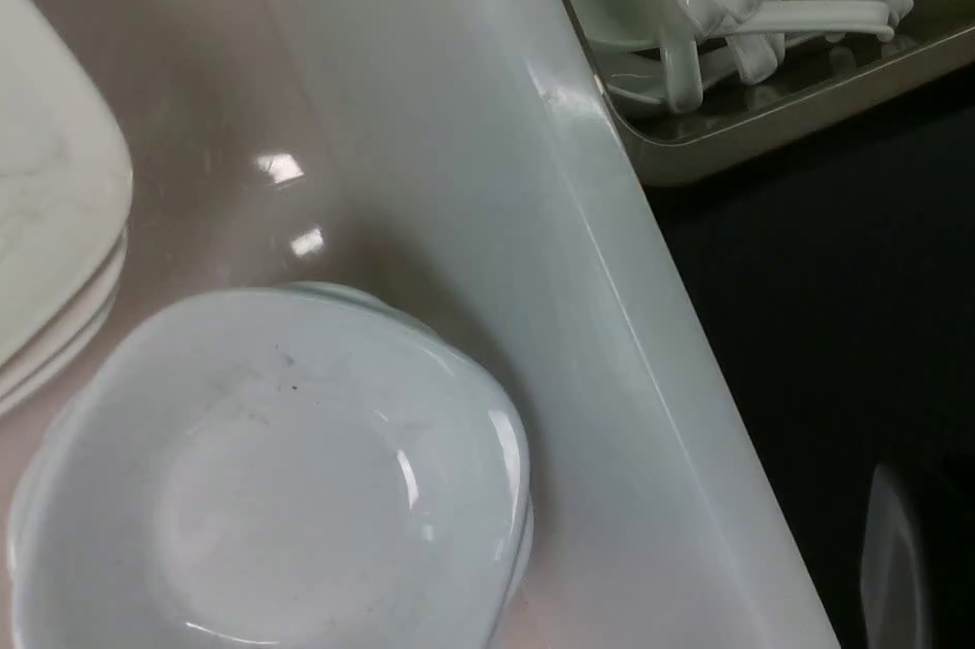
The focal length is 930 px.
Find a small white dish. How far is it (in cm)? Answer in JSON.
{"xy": [277, 501], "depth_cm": 28.3}
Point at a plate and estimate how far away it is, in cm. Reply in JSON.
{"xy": [30, 184], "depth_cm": 26.6}
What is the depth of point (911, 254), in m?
0.445
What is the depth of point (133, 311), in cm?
30.6
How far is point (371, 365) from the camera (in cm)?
28.2
